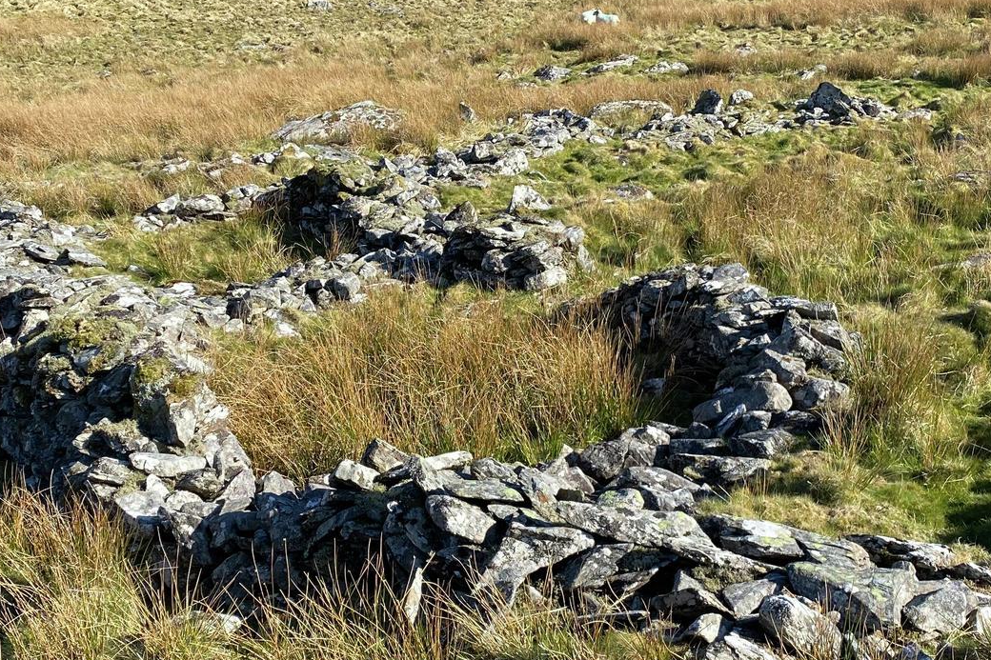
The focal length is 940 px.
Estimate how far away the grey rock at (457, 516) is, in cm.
539.1
